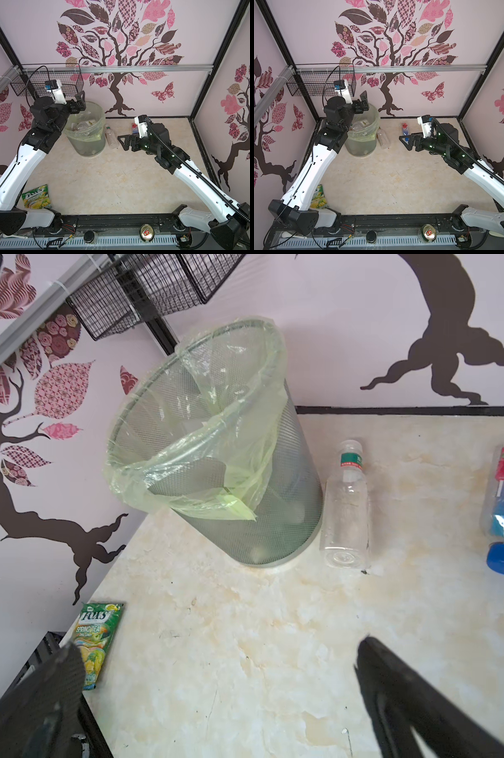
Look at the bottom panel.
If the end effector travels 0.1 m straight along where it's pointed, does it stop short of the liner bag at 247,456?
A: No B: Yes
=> B
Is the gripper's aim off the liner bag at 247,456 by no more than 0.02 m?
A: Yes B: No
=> B
